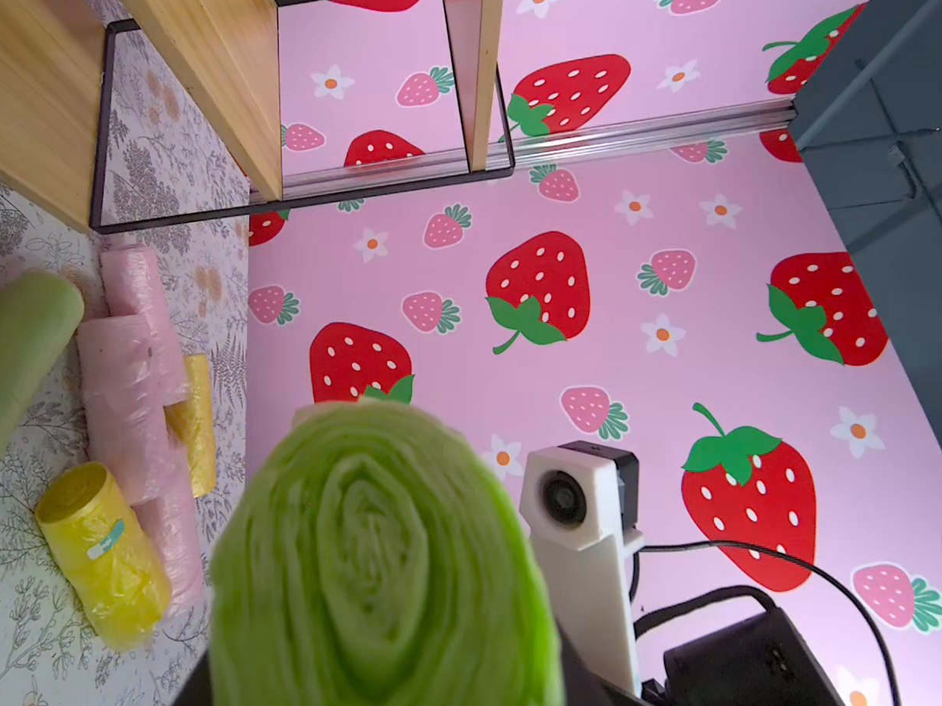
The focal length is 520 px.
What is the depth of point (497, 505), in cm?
7.2
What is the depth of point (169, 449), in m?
0.436
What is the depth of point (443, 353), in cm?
79.2
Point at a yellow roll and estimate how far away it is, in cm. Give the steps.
Location: (104, 553)
Endpoints: (61, 476), (151, 635)
Size in pixels = √((151 − 61)² + (635 − 476)²) = 183 px
True size ≈ 13.4 cm
Distance from the camera = focal length × true size ÷ size in pixels = 520 × 13.4 ÷ 183 = 38.1 cm
